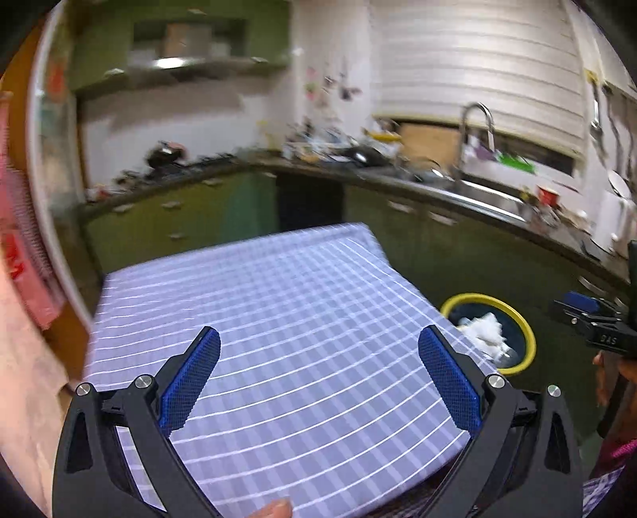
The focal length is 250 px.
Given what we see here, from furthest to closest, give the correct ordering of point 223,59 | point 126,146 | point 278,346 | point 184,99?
point 184,99 > point 126,146 > point 223,59 > point 278,346

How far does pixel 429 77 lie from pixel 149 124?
2.023m

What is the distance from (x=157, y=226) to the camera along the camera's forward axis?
1.318 metres

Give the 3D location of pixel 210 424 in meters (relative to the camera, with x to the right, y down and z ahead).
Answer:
(-0.118, 0.182, 0.211)

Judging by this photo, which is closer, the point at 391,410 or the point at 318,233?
the point at 391,410

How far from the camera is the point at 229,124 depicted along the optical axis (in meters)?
1.836

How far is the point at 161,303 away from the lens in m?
0.391

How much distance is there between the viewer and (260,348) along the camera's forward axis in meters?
0.318

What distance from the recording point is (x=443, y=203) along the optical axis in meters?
0.746

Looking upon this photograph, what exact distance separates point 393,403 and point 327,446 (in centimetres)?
9.2

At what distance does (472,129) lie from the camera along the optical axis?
3.370 feet

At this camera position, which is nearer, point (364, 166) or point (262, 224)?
point (364, 166)

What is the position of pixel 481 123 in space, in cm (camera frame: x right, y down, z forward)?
(89.6, -74.9, 94.2)

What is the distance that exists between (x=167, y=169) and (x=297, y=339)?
1.707m

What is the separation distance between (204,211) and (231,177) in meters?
0.303

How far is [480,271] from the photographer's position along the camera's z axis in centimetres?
71.1

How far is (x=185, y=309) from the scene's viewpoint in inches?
15.07

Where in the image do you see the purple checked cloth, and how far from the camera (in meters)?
(278, 319), 0.371 meters
